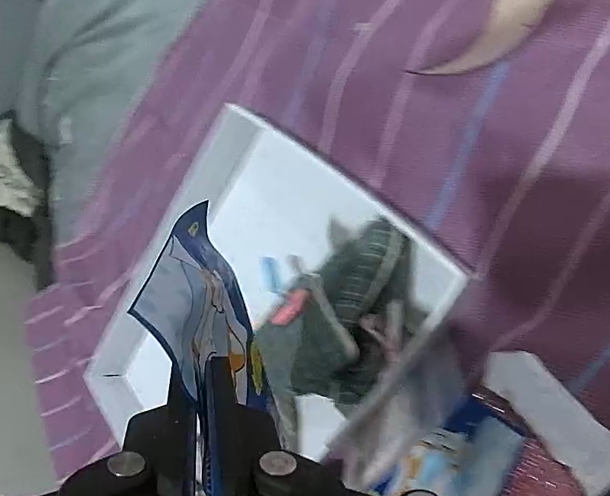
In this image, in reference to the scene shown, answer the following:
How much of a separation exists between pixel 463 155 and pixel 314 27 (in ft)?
0.44

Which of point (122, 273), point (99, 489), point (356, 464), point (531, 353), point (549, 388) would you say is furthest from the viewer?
point (122, 273)

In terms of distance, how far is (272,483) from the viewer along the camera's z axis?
0.232 feet

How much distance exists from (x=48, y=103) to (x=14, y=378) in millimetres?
448

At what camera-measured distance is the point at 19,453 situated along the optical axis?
1.667ft

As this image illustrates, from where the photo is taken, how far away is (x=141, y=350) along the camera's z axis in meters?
0.38

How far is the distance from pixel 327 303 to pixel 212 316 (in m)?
0.13

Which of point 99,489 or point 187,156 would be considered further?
point 187,156

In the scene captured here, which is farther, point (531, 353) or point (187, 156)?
point (187, 156)

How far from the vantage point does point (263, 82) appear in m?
0.33

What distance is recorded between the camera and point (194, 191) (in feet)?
1.07

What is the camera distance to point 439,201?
9.58 inches

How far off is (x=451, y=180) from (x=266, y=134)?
14.4 centimetres

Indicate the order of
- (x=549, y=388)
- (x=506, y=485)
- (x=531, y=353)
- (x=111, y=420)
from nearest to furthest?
(x=506, y=485)
(x=549, y=388)
(x=531, y=353)
(x=111, y=420)

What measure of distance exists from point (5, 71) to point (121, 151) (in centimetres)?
67.4

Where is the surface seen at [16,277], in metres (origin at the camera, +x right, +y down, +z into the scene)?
(-0.531, 0.057, 0.747)

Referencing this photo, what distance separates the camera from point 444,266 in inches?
8.99

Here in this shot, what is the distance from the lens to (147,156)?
406mm

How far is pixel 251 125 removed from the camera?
1.053ft

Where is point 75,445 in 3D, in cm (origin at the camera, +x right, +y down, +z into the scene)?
(-22.5, 20.5, 40.3)

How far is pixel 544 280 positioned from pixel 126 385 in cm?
34.0

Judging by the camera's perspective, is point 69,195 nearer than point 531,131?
No

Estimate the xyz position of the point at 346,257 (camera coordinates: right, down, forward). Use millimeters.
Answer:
(22, 5, 248)
